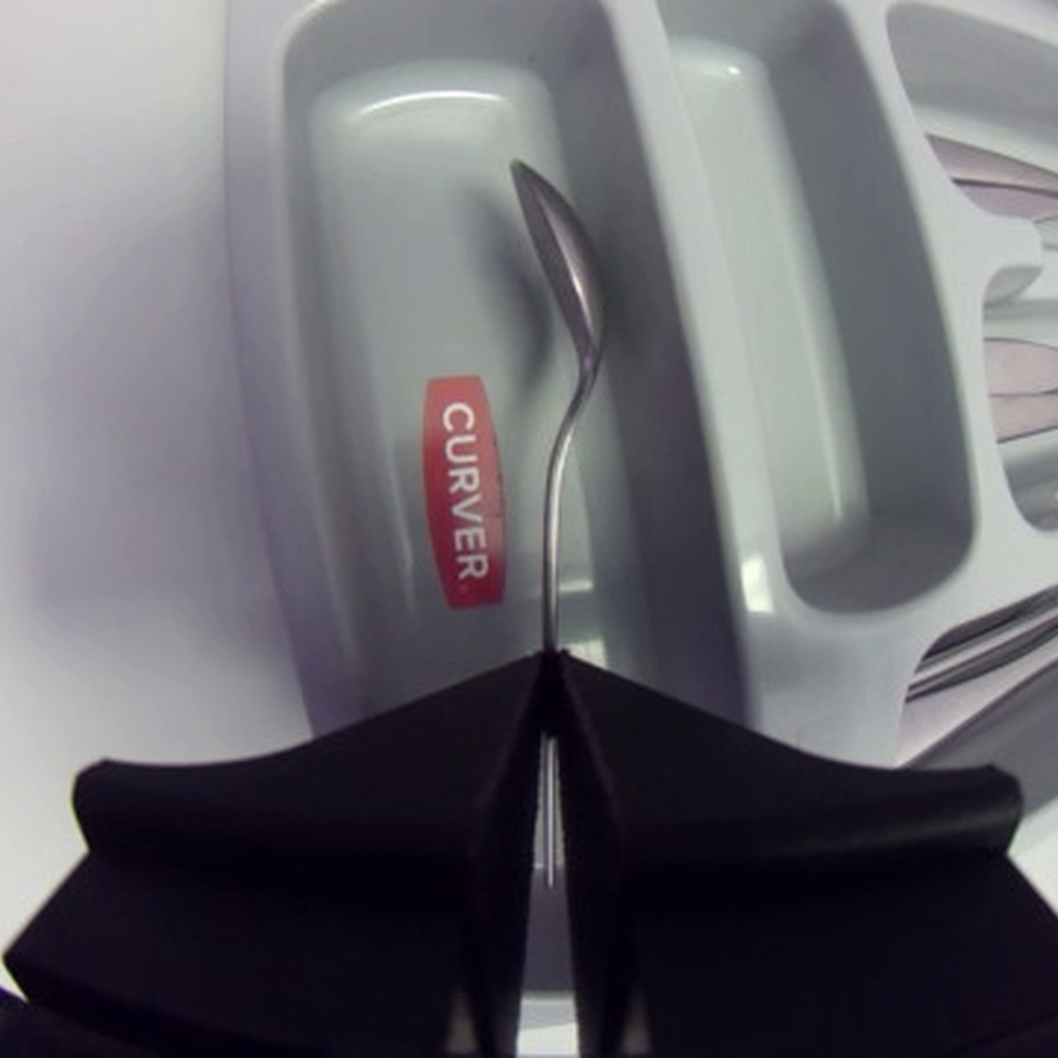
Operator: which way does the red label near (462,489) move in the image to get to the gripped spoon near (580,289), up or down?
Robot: up
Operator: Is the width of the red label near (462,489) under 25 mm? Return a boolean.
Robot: true
